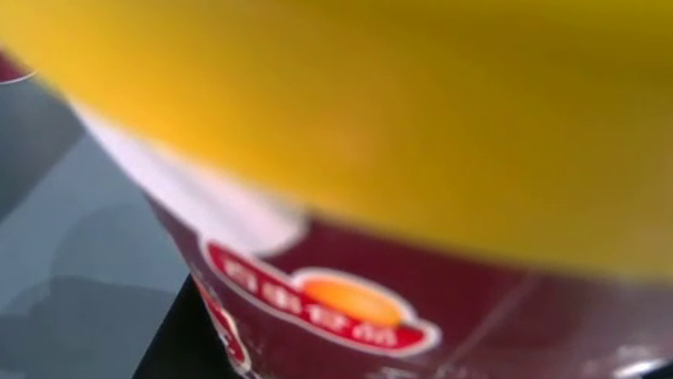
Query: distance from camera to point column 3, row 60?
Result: Roughly 31.2 cm
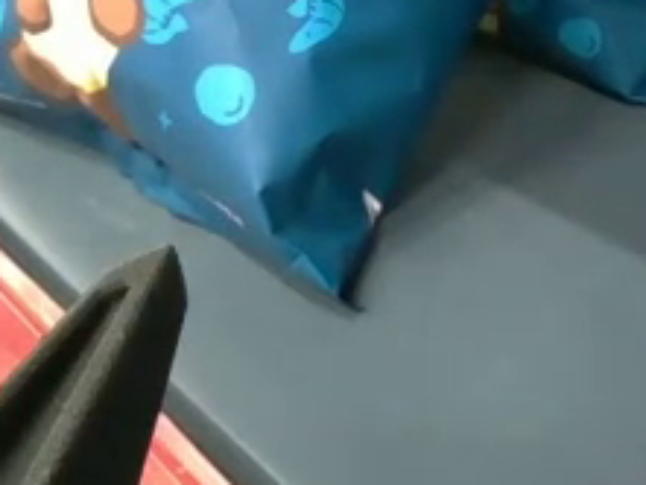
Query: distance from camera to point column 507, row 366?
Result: Roughly 26.9 cm
